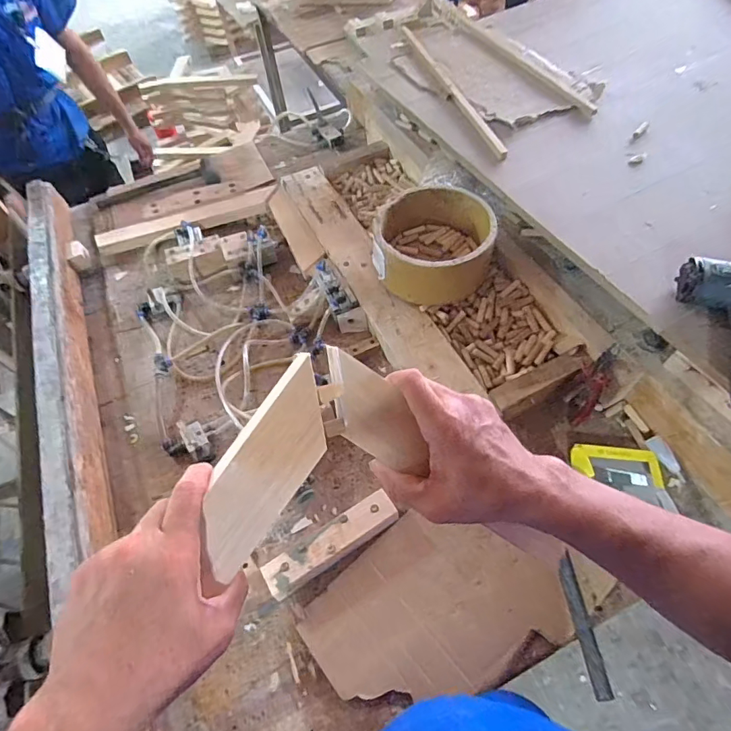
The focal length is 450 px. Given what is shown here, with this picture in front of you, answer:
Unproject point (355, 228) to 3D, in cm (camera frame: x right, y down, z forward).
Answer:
(-2.1, -29.7, 98.3)

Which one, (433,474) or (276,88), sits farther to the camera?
(276,88)

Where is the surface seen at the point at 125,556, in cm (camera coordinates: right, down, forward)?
(-14.6, 11.6, 27.5)

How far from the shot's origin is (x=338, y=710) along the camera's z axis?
583 millimetres

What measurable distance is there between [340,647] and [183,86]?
2556mm

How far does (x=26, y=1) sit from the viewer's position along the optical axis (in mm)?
1110

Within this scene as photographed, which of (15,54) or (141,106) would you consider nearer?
(15,54)

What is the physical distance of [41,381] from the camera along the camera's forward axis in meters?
0.794

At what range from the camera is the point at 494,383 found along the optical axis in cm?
78.5

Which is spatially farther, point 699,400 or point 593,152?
point 593,152

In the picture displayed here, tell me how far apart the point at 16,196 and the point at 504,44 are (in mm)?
1408

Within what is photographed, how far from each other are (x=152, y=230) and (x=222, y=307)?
30.4 cm

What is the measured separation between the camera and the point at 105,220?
1.174m

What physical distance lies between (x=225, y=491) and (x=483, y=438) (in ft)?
0.626

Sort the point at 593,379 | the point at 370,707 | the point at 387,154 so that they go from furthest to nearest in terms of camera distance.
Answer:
the point at 387,154, the point at 593,379, the point at 370,707

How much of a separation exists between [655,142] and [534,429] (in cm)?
64.2

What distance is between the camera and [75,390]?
81.0 centimetres

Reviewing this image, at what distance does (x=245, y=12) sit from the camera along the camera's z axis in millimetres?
2196

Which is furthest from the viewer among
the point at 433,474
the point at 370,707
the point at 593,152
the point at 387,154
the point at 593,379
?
the point at 387,154

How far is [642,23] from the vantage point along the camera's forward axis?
44.91 inches

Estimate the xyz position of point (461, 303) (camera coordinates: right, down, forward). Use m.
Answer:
(0.182, -0.118, 0.859)

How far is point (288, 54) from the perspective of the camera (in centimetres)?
223.2

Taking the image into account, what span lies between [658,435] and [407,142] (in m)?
0.813
